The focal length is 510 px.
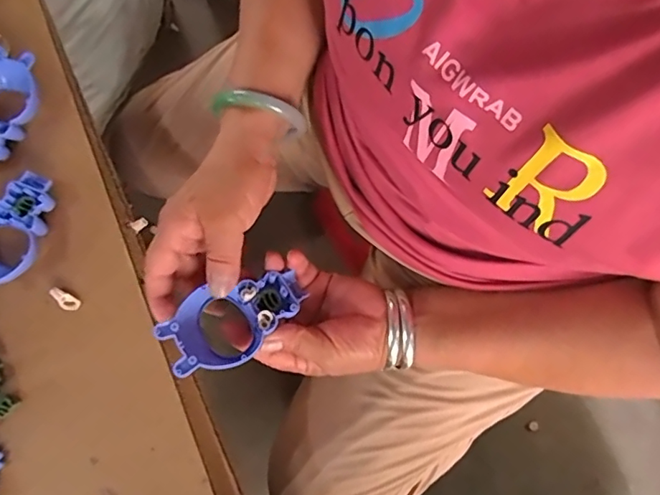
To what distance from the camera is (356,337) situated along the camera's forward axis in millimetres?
372

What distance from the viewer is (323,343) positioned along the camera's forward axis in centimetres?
37.0

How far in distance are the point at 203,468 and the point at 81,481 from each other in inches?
3.54

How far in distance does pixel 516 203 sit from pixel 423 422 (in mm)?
241

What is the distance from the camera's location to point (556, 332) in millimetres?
322

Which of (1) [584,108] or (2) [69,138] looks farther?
(2) [69,138]

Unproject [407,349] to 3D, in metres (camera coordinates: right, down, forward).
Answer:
(0.058, 0.076, 0.379)

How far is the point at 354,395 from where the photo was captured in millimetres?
437

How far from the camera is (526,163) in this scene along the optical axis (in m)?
0.218

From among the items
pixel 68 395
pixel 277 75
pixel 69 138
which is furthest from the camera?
pixel 69 138

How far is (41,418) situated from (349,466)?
0.805ft

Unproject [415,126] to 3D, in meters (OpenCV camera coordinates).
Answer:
(0.044, -0.062, 0.262)

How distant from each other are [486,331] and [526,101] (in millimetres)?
187

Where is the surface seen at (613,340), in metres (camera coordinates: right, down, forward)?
(0.175, 0.057, 0.305)

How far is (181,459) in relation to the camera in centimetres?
39.0

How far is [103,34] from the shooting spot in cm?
77.9

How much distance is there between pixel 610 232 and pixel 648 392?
0.146 metres

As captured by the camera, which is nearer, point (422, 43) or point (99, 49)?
point (422, 43)

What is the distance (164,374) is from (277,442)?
0.491ft

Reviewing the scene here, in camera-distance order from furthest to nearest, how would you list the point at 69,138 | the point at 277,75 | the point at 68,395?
the point at 69,138 > the point at 68,395 > the point at 277,75

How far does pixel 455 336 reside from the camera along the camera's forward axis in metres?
0.357

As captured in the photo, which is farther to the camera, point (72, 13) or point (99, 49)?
point (99, 49)

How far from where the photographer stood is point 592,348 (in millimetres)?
311
